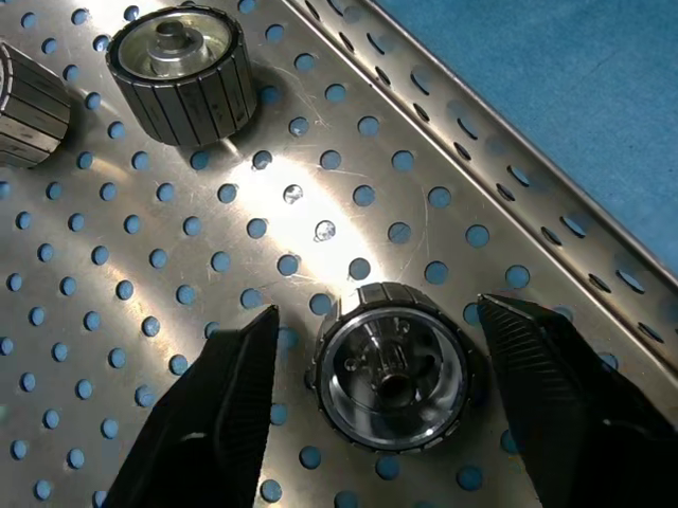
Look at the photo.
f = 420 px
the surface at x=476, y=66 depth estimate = 0.142 m
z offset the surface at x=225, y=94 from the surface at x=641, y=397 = 0.058 m
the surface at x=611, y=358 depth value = 0.114 m
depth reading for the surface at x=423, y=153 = 0.130 m
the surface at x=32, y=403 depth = 0.134 m
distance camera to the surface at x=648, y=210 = 0.125 m
